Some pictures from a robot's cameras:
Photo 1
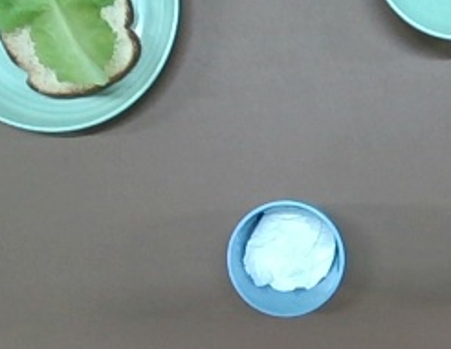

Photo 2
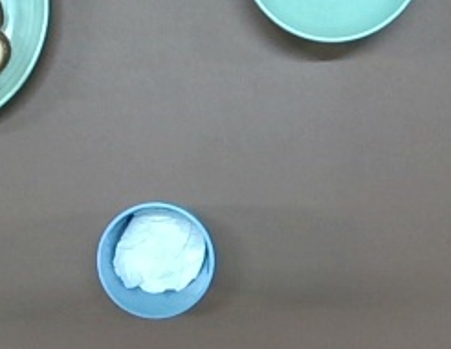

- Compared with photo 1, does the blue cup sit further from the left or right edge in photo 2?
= right
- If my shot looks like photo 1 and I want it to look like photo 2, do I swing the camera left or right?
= right
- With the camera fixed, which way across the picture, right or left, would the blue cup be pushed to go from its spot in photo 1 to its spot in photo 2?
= left
